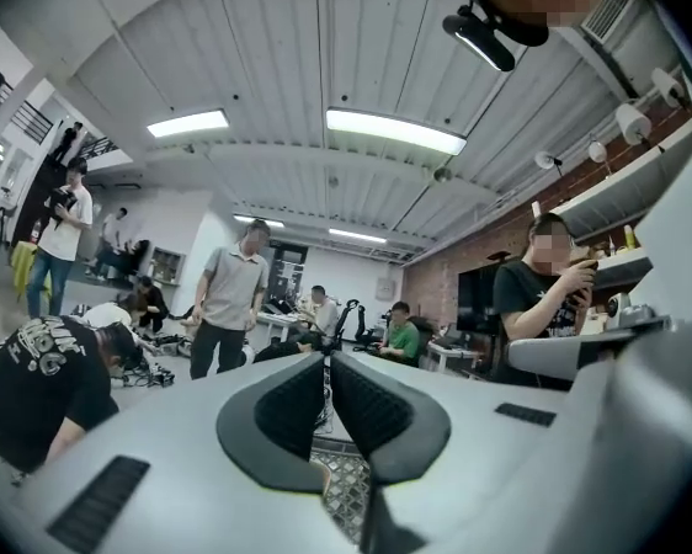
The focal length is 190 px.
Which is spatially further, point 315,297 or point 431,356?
point 431,356

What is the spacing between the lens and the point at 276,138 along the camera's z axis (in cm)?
185.2

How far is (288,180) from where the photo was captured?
9.058 ft

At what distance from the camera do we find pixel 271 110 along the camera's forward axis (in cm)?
143.9

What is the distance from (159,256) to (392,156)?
14.643 ft

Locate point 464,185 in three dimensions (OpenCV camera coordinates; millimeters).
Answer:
(1592, -1175, 2086)

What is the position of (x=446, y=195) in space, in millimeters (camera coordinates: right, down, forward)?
(1538, -1208, 2501)

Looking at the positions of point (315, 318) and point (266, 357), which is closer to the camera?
point (266, 357)

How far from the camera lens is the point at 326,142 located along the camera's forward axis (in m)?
1.872

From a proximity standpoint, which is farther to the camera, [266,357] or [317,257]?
[317,257]

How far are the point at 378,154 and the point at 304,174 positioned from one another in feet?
3.910

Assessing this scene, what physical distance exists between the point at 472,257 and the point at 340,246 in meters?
3.020

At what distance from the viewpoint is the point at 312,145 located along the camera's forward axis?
196.0 centimetres

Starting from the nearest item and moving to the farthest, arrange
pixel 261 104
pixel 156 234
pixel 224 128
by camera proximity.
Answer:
pixel 261 104 < pixel 224 128 < pixel 156 234

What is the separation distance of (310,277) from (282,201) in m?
2.029

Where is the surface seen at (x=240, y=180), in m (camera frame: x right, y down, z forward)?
(-1.913, -1.770, 2.815)

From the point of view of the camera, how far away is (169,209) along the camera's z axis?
9.291 feet

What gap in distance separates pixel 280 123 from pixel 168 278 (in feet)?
10.932

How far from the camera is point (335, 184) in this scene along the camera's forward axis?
103.38 inches

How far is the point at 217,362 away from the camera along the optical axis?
6.055 feet

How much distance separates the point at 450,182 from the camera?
2.081 metres

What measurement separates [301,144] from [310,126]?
339 mm

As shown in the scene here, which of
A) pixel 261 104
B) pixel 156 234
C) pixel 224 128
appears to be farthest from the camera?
pixel 156 234
